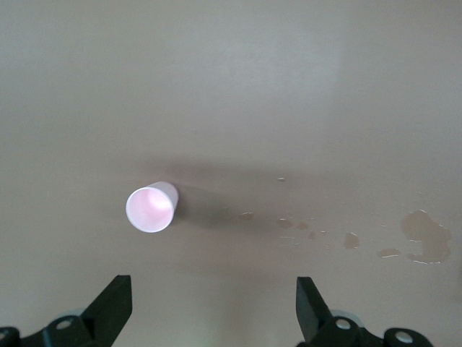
How far off is the pink cup from whoever took this picture?
=> It's about 52.1cm away.
Does the pink cup lie on the left-hand or right-hand side of the gripper?
=> That's left.
